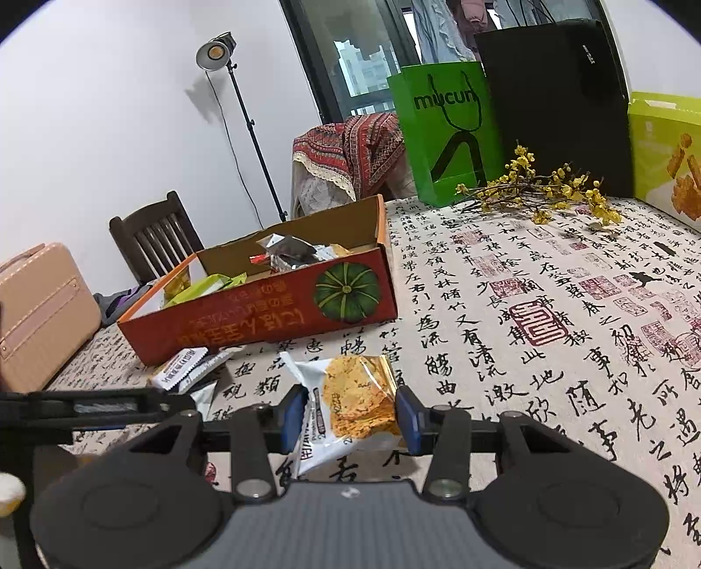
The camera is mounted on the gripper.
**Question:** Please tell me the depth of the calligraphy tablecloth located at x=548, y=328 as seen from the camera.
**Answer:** 21.7 cm

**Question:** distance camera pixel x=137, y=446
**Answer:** 6.6 cm

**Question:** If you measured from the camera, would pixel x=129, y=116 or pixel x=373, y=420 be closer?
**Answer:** pixel x=373, y=420

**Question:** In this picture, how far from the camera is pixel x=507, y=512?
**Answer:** 4.5 cm

